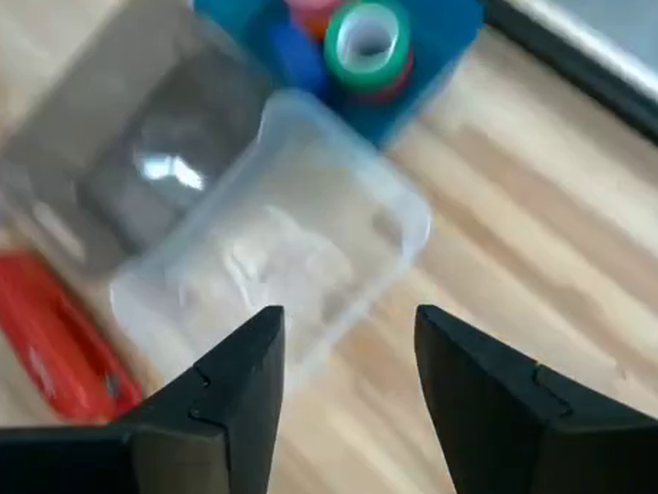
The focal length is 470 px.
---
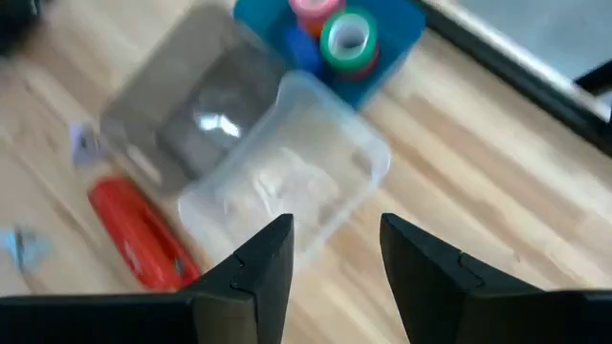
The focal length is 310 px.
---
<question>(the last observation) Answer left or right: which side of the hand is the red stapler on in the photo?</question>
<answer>left</answer>
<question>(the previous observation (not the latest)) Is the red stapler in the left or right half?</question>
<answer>left</answer>
